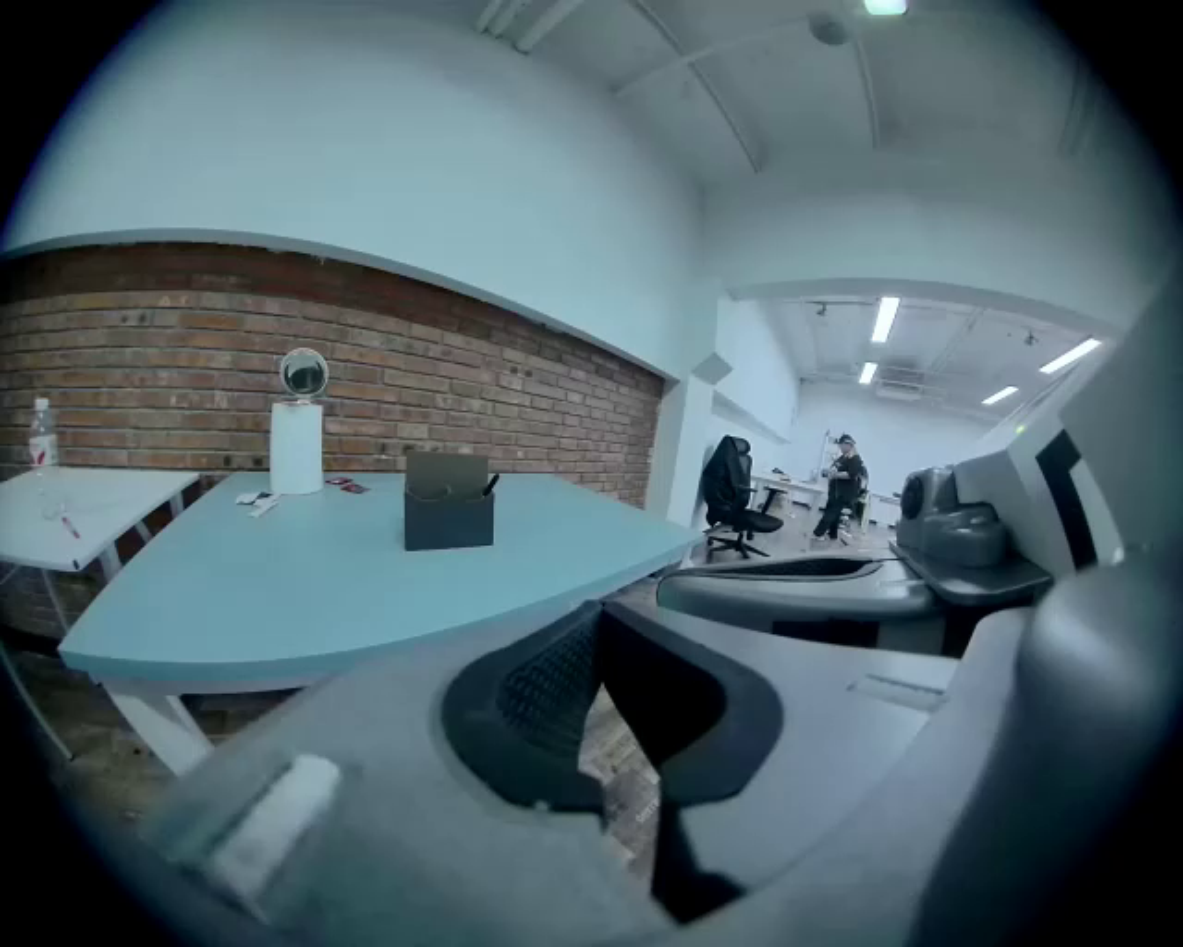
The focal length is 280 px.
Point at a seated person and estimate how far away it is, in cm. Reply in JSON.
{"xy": [845, 487], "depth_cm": 293.8}
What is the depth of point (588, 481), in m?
1.496
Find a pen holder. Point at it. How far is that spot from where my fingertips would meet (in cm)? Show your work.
Where the fingertips would meet: at (611, 600), depth ≈ 11.0 cm
Pen holder: at (448, 504), depth ≈ 43.7 cm
Forward = object depth - fingertip depth = 43.7 - 11.0 = 32.7 cm
Right of the fingertips ≈ -25.1 cm
Down from the fingertips ≈ 0.1 cm
Total distance = √(forward² + right² + down²) = √(32.7² + (-25.1)² + 0.1²) = 41.2 cm
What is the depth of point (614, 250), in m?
1.130
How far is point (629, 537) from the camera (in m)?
0.663
